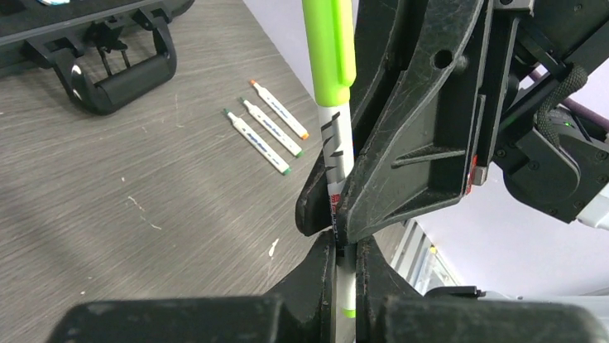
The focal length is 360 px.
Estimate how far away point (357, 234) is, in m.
0.125
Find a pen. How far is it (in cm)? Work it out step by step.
Pixel: (240, 124)
Opposite edges: (224, 109), (288, 173)
Apparent size = sqrt((288 - 224)^2 + (173 - 109)^2) = 91 px
Real size ≈ 11.1 cm
Distance = focal length * real size / apparent size = 360 * 11.1 / 91 = 43.9 cm
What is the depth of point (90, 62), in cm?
32.7
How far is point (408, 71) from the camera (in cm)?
14.1
